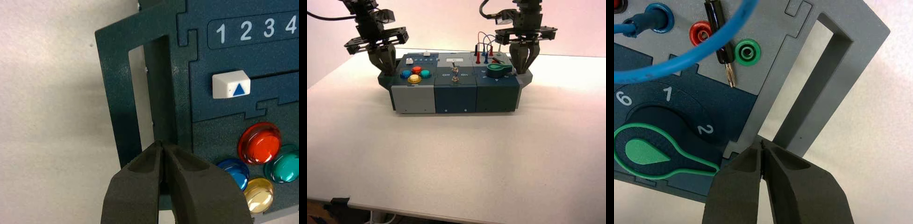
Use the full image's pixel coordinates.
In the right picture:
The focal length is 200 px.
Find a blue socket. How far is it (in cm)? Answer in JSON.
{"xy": [670, 18], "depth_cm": 10.0}
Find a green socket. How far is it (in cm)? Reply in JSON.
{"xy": [747, 51], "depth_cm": 10.9}
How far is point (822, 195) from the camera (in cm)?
7.1
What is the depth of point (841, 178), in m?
0.274
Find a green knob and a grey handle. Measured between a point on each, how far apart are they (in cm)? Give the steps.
Green knob: at (646, 151), depth: about 12.3 cm
Grey handle: at (814, 112), depth: about 13.1 cm
Gap across the image: about 10.9 cm
Depth gap = 13.1 - 12.3 = 0.8 cm
Straight-line distance = sqrt(gap across the image^2 + depth gap^2) = sqrt(10.9^2 + 0.8^2) = 10.9 cm
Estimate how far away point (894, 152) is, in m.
0.247
